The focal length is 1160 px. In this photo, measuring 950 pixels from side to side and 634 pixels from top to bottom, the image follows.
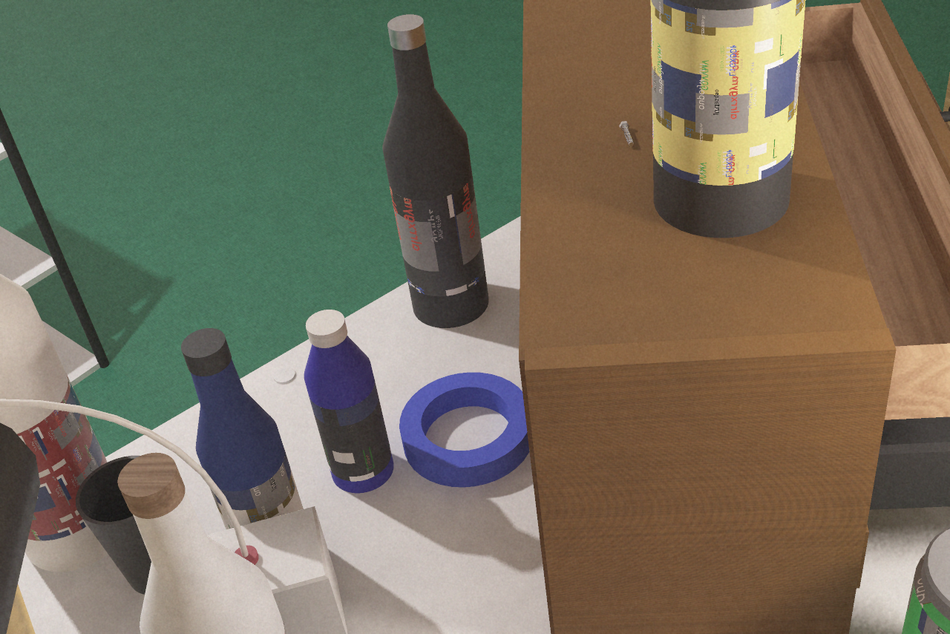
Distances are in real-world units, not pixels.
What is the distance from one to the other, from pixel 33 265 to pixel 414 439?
147.6 centimetres

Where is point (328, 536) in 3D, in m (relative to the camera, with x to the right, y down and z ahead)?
(-0.119, 0.177, 0.935)

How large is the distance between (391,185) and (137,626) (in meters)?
0.427

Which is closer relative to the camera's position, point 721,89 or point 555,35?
point 721,89

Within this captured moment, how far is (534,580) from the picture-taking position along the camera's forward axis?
0.879 m

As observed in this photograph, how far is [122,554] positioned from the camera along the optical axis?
86.7 cm

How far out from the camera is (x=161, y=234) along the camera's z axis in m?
2.716

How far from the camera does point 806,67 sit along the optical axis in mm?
1041

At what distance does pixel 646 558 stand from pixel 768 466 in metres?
0.113

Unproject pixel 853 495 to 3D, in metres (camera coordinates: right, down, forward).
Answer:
(0.235, 0.111, 0.716)

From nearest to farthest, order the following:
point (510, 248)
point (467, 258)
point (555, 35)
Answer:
point (555, 35) → point (467, 258) → point (510, 248)

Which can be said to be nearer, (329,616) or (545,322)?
(545,322)

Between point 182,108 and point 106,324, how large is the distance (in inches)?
35.81

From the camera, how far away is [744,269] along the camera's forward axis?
70.5 cm

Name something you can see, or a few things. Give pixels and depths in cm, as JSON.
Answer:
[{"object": "bolt", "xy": [626, 130], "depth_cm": 83.1}]

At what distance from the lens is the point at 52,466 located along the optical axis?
871mm

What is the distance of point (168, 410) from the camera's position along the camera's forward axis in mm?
2246

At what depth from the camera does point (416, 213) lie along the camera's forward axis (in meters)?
1.032
